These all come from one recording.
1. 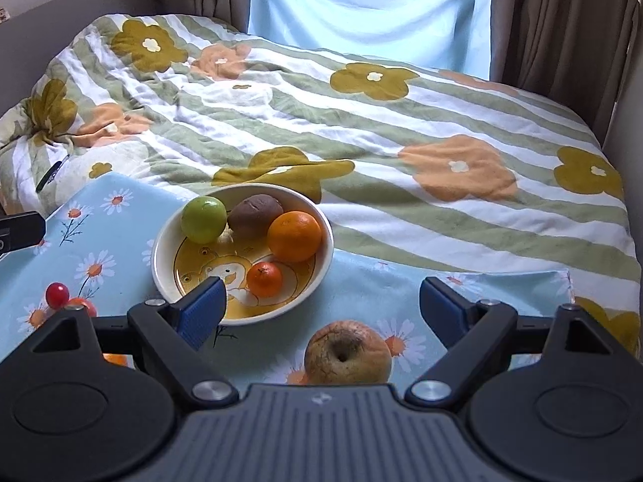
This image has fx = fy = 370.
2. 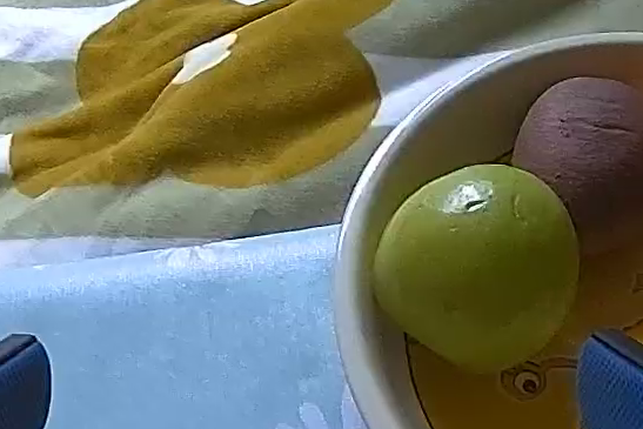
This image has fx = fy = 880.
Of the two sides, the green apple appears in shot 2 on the right.
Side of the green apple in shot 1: left.
